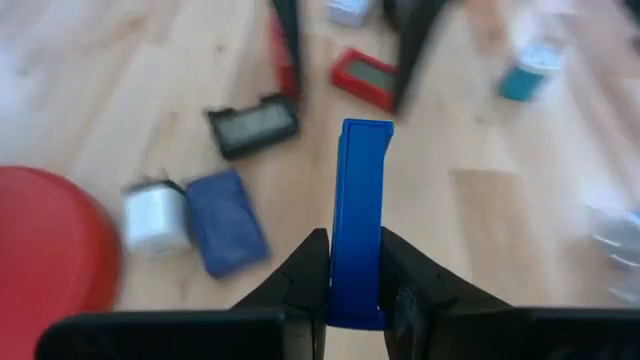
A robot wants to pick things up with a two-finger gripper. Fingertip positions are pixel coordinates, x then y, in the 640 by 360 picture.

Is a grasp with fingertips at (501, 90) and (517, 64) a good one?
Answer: Yes

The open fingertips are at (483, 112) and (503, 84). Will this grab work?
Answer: No

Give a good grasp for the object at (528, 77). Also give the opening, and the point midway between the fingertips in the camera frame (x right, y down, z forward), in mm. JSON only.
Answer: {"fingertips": [[493, 68], [552, 97]], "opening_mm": 51, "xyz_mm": [166, -83, 266]}

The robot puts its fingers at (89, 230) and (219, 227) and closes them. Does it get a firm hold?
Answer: No

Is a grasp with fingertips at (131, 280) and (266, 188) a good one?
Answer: Yes

